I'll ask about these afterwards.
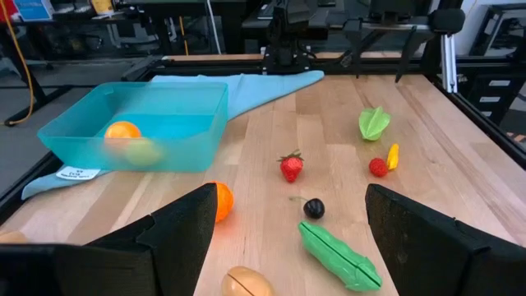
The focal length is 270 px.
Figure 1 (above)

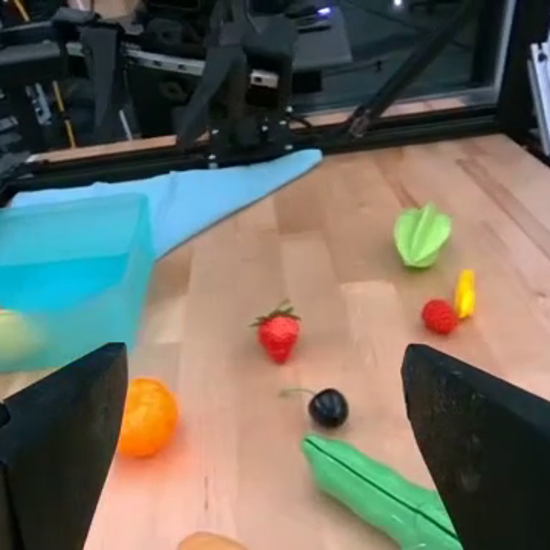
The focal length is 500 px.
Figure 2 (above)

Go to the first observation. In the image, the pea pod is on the right.
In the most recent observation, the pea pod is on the right.
